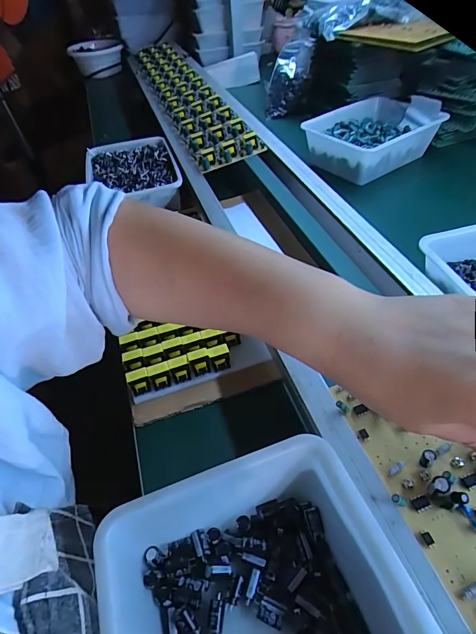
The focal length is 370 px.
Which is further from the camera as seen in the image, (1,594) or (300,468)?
(300,468)

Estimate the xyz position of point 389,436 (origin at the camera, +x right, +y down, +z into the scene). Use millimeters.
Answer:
(105, 83, 254)

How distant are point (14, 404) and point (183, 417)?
0.166 metres

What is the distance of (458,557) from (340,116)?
68.7 centimetres

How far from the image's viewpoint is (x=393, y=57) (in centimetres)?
67.3

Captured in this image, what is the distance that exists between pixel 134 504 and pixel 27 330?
0.124 metres

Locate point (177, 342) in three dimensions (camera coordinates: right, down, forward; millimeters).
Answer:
(-61, 26, 366)

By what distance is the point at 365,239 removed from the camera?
0.388 m

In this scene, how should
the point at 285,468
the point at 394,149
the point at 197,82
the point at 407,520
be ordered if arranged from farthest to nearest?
the point at 197,82 > the point at 394,149 > the point at 285,468 > the point at 407,520

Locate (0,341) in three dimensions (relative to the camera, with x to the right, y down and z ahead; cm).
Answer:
(-12.2, 1.3, 18.8)

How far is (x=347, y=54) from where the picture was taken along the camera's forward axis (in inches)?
26.15

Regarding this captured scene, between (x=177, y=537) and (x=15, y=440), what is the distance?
0.417ft

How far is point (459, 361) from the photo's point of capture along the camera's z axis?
171 mm

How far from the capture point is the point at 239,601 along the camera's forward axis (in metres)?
0.237

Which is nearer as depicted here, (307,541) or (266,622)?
(266,622)

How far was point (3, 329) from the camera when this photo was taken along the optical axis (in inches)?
7.33

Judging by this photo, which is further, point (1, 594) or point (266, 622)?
point (266, 622)

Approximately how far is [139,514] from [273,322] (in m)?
0.146

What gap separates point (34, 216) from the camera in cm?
21.7

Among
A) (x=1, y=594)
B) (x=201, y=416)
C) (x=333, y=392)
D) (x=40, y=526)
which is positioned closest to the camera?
(x=1, y=594)

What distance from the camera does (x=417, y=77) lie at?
714mm

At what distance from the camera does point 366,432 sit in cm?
25.6

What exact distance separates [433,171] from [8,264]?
715 millimetres
